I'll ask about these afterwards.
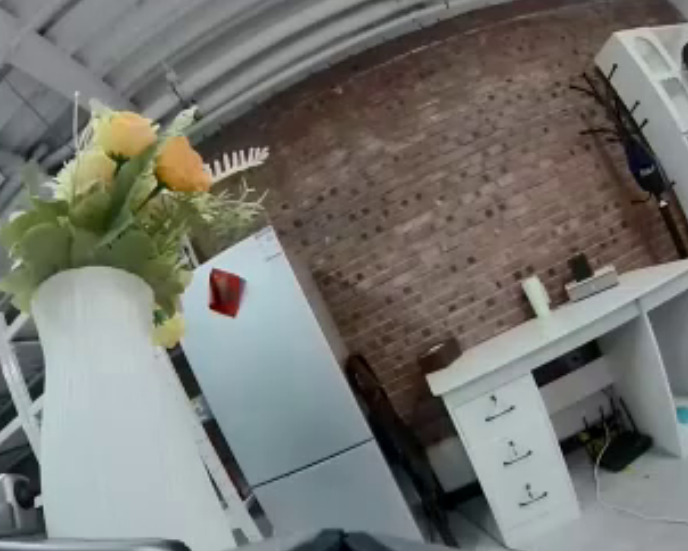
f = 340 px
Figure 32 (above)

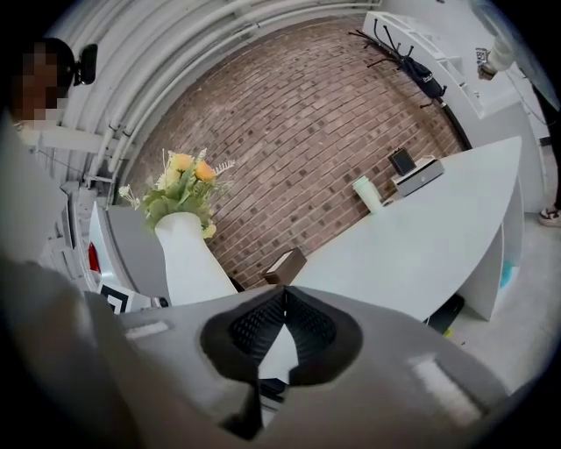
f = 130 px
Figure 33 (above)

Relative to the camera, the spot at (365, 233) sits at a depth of 0.52 metres.
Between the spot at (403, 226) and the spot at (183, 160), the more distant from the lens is the spot at (403, 226).
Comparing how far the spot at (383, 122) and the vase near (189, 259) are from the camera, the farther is the spot at (383, 122).
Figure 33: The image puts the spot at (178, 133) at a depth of 0.83 metres.
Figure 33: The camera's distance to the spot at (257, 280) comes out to 0.85 metres.
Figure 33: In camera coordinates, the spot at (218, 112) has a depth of 0.76 metres.
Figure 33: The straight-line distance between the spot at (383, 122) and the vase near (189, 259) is 1.13 metres.
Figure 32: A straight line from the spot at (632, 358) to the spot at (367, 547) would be 1.72 metres long.
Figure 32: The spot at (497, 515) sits 1.05 metres from the camera.
